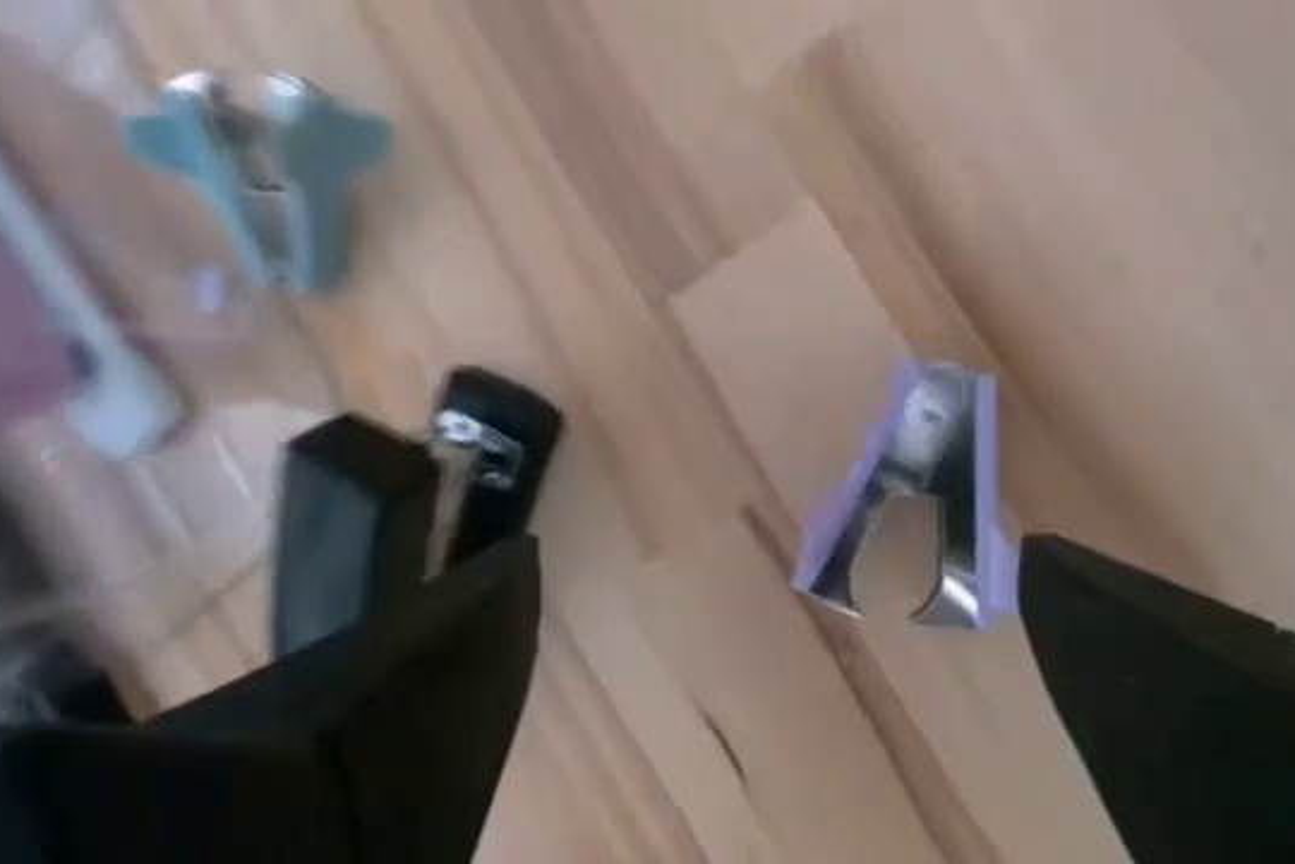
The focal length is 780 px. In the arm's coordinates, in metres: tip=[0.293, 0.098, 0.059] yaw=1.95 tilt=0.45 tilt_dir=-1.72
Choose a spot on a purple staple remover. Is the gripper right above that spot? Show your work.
Purple staple remover: pixel (934, 445)
Going straight down, the gripper lands at: (873, 499)
Gap right in the image ≈ 0.011 m
Gap up in the image ≈ 0.012 m
Image right, in the arm's axes = (cos(yaw), sin(yaw)) = (cos(1.95), sin(1.95)) = (-0.370, 0.929)
Image up, in the arm's axes = (-sin(yaw), cos(yaw)) = (-0.929, -0.370)
Move = gap right * image right + gap up * image up = 0.011 * (-0.370, 0.929) + 0.012 * (-0.929, -0.370) = (-0.015, 0.006) m
Goal = tip + move = (0.293, 0.098) + (-0.015, 0.006) = (0.278, 0.104) m
Length of the move = sqrt((-0.015)^2 + 0.006^2) = 0.016 m
Lined up (within 0.02 m)? 0.016 < 0.02, so yes
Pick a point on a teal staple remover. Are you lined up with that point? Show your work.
Teal staple remover: pixel (310, 140)
Going straight down, the gripper lands at: (873, 499)
Gap right in the image ≈ -0.135 m
Gap up in the image ≈ 0.081 m
Image right, in the arm's axes = (cos(yaw), sin(yaw)) = (cos(1.95), sin(1.95)) = (-0.370, 0.929)
Image up, in the arm's axes = (-sin(yaw), cos(yaw)) = (-0.929, -0.370)
Move = gap right * image right + gap up * image up = -0.135 * (-0.370, 0.929) + 0.081 * (-0.929, -0.370) = (-0.025, -0.155) m
Goal = tip + move = (0.293, 0.098) + (-0.025, -0.155) = (0.268, -0.057) m
Length of the move = sqrt((-0.025)^2 + (-0.155)^2) = 0.157 m
Lined up (within 0.02 m)? 0.157 >= 0.02, so no
